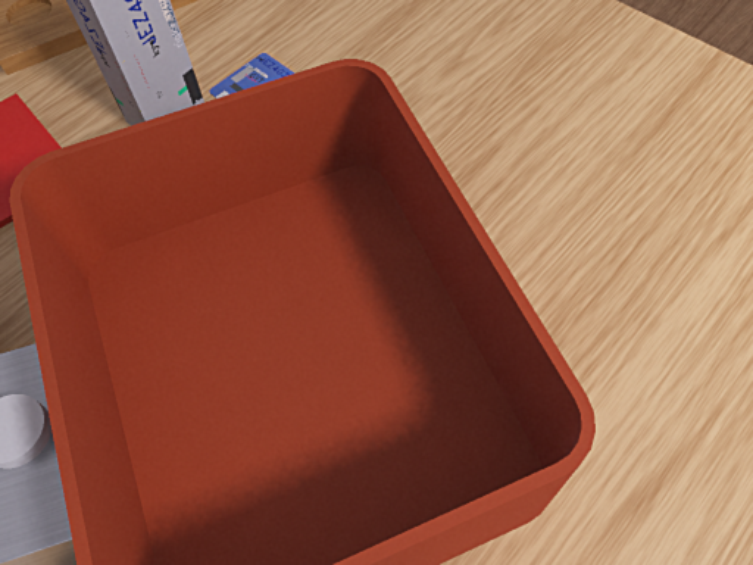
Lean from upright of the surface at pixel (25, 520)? 90 degrees
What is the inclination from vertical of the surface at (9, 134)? 90 degrees
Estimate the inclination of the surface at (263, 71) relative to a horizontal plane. 0 degrees
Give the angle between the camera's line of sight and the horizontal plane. 60 degrees
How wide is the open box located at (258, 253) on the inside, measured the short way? 191 millimeters
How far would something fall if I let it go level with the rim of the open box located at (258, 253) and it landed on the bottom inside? 84 millimeters
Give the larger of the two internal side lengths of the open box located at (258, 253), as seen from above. 235 millimeters
